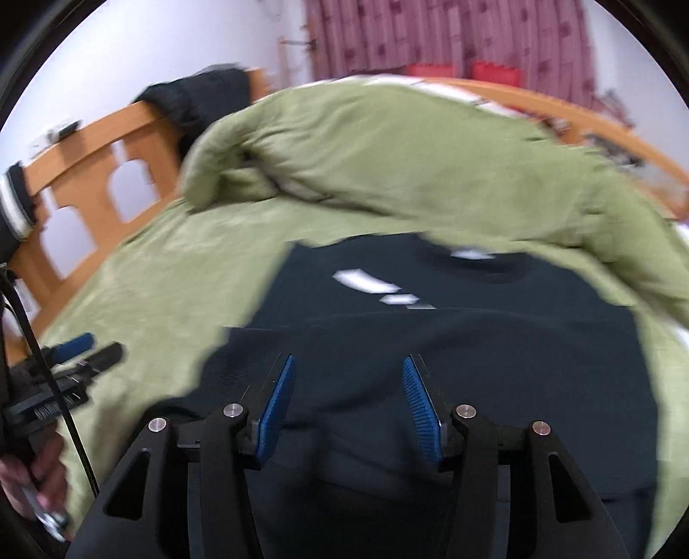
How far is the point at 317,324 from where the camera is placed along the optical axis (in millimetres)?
263

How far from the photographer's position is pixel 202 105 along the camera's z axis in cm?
50.7

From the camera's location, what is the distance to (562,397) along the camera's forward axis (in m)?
0.176

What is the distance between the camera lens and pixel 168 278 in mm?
397

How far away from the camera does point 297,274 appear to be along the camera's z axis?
307 mm

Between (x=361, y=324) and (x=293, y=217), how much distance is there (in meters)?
0.310

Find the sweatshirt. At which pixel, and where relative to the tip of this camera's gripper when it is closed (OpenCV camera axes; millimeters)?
(474,344), offset (120, 14, 106)

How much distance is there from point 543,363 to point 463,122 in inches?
18.88

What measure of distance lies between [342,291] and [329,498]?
0.677 ft

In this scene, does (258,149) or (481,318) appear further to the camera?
(258,149)

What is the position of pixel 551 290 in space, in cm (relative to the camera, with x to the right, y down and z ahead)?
(25.5, -0.3, 26.7)

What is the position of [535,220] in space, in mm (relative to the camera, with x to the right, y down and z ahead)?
(300, -117, 342)

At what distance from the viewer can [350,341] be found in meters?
0.248

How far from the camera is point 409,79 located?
0.524 metres

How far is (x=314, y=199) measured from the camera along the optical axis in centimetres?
50.9

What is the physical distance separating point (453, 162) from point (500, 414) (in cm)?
39.9

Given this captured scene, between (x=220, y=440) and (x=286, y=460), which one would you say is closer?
(x=220, y=440)

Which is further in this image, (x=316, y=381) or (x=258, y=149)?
(x=258, y=149)
